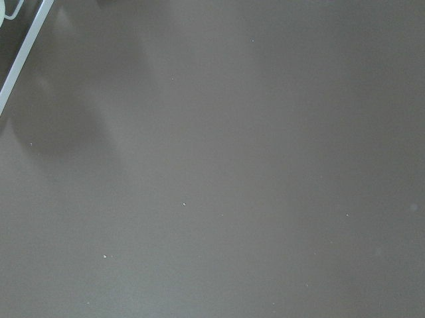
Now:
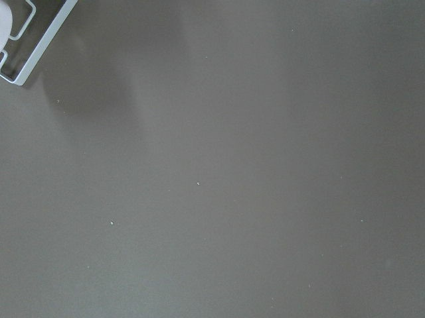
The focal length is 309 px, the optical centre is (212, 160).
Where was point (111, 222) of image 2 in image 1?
[104, 256]
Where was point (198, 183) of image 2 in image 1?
[184, 204]
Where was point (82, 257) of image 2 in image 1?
[81, 294]
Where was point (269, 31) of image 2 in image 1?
[230, 44]
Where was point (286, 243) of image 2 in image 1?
[278, 248]
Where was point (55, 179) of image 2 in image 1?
[41, 222]
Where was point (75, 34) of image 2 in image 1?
[37, 75]
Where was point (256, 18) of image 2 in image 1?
[216, 34]
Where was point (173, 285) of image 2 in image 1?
[175, 306]
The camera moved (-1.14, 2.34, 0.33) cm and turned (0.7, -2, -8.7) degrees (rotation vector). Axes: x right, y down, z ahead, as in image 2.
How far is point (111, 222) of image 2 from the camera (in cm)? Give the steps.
Same point in image 1: (104, 256)
Lens distortion: small
Without the rotation = (104, 256) rotated by (-0.7, 2, 8.7) degrees = (102, 242)
Parallax in y = 242 − 222 = 20 px
Pixels from centre = 242 − 160 = 82 px
Depth = (focal length × move down − pixels from centre × move ahead) ÷ parallax = (309 × 2.34 − 82 × 0.33) ÷ 20 = (723.06 − 27.06) ÷ 20 = 696 ÷ 20 = 34.8 cm
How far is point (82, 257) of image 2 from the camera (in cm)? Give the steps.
Same point in image 1: (81, 294)
Lens distortion: small
Without the rotation = (81, 294) rotated by (-0.7, 2, 8.7) degrees = (74, 276)
Parallax in y = 276 − 257 = 19 px
Pixels from centre = 276 − 160 = 116 px
Depth = (focal length × move down − pixels from centre × move ahead) ÷ parallax = (309 × 2.34 − 116 × 0.33) ÷ 19 = (723.06 − 38.28) ÷ 19 = 684.78 ÷ 19 = 36.0 cm
